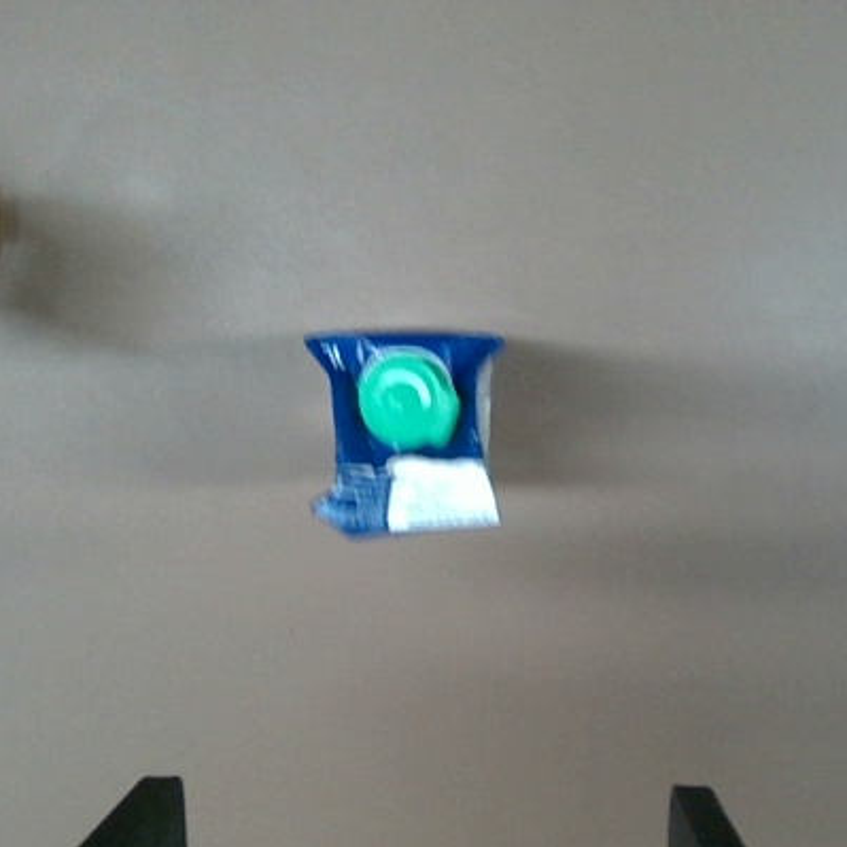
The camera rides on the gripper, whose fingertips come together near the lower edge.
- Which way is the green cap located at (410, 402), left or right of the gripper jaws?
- left
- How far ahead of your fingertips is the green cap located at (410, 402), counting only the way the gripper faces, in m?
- 0.126 meters
